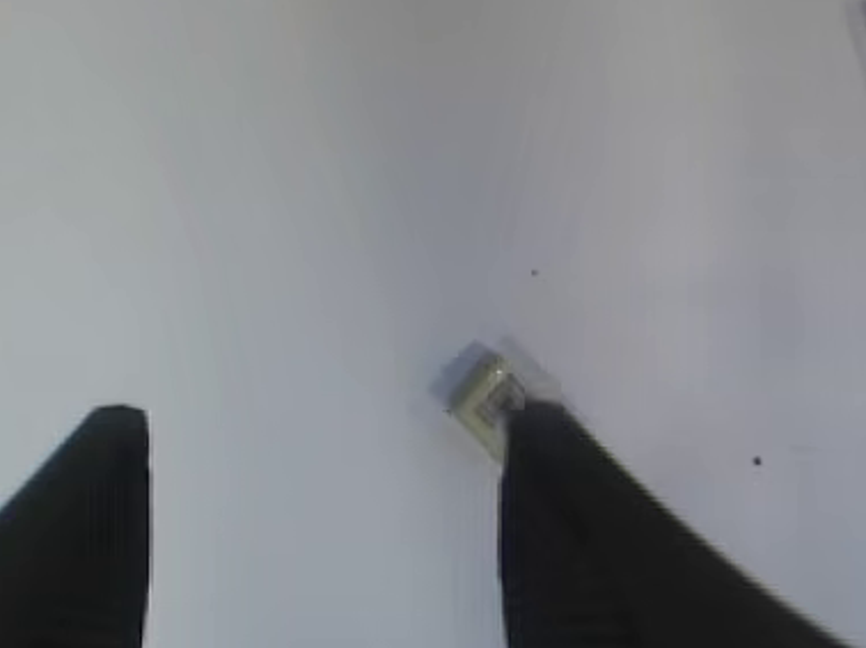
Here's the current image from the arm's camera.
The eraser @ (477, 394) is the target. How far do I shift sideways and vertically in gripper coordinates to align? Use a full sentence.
The gripper should go 4.7 centimetres to the right and 10.2 centimetres down.

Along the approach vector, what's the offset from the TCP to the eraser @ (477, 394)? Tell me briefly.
Approx. 18.6 centimetres.

